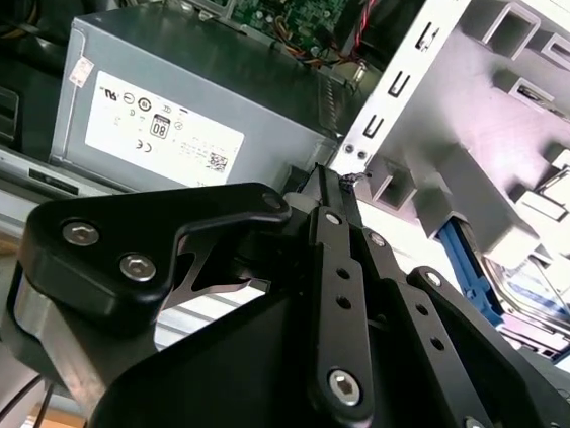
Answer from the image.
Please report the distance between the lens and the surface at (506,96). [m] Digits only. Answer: 0.335
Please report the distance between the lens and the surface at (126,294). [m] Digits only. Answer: 0.068
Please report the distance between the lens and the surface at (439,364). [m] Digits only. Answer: 0.076
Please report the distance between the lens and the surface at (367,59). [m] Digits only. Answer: 0.191
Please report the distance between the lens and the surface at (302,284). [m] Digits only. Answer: 0.096
